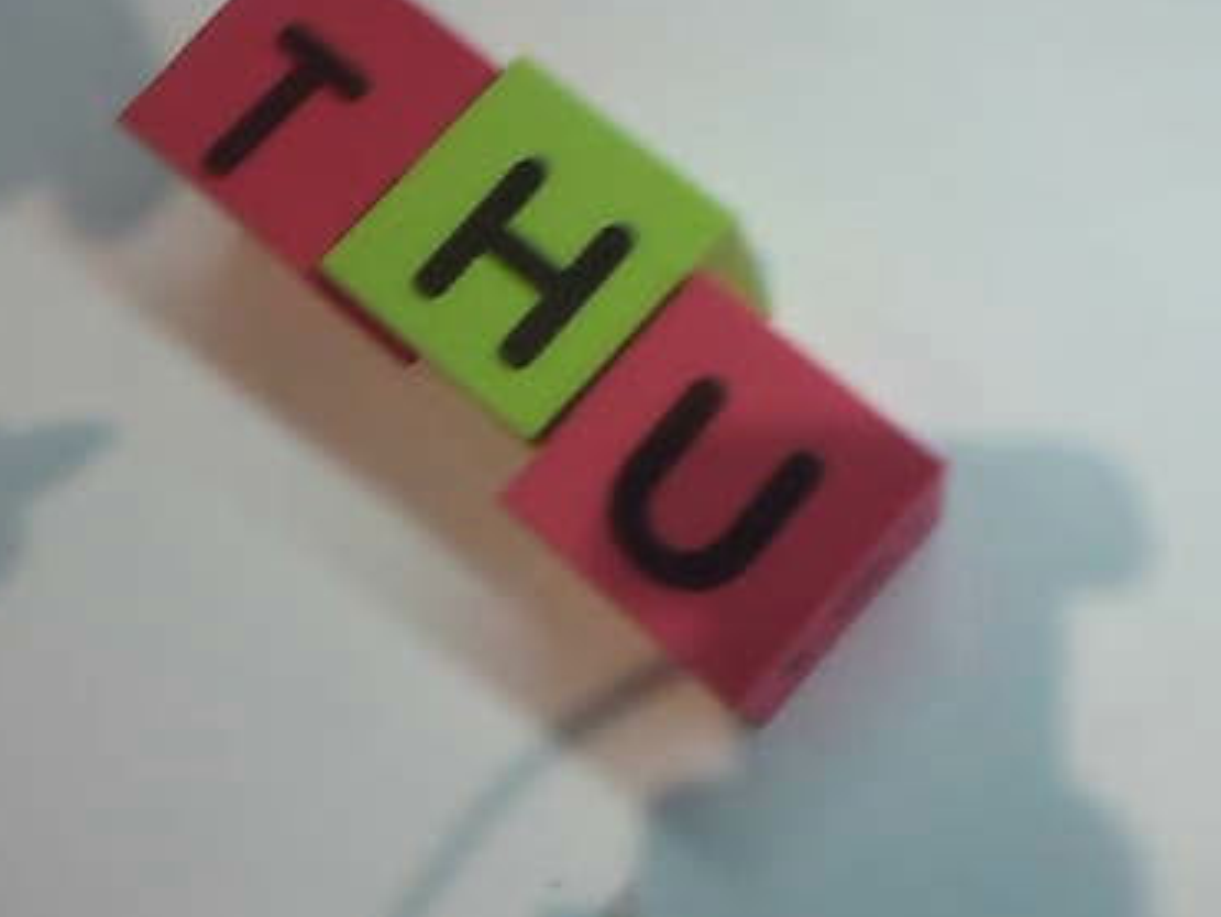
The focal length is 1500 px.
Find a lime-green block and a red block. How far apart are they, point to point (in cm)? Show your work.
Lime-green block: pixel (598, 183), depth: about 25.0 cm
Red block: pixel (717, 486), depth: about 23.0 cm
Offset across the image: about 5.4 cm
Depth offset = 25.0 - 23.0 = 2.0 cm
Straight-line distance = sqrt(offset across the image^2 + depth offset^2) = sqrt(5.4^2 + 2.0^2) = 5.8 cm
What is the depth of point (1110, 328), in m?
0.28
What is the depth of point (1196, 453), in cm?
27.3
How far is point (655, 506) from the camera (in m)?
0.23
